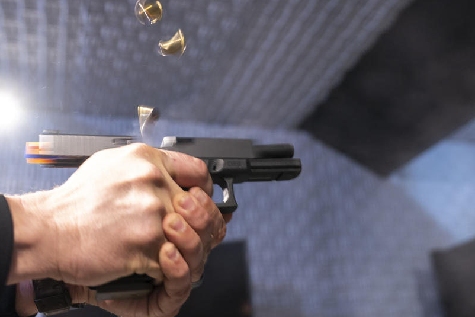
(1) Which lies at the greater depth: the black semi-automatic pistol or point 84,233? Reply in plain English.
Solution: Looks like the black semi-automatic pistol.
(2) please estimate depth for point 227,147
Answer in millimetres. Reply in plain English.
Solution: Maybe 435 mm.
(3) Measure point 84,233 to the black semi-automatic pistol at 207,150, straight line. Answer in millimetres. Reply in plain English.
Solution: Around 158 mm, point to point.
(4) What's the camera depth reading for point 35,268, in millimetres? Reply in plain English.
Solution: Roughly 286 mm.
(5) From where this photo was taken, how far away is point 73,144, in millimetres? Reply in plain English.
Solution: The camera is 377 mm from point 73,144.
